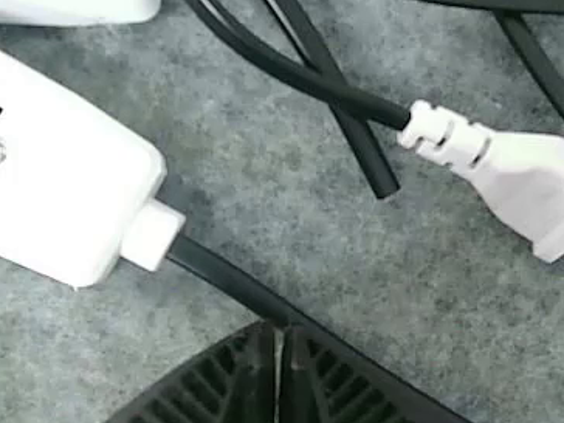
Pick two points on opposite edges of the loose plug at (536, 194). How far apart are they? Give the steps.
True size: about 2.0 cm
Edge pixels: (526, 238), (550, 136)
Size in pixels = sqrt((550 - 526)^2 + (238 - 136)^2) = 105 px
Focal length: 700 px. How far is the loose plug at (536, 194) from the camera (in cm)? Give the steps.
Depth = focal length * true size / size in pixels = 700 * 2.0 / 105 = 13.3 cm
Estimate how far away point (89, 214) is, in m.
0.114
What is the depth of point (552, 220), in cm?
12.7
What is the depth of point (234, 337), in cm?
11.9
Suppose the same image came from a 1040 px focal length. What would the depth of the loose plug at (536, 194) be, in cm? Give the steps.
Depth = focal length * true size / size in pixels = 1040 * 2.0 / 105 = 19.8 cm
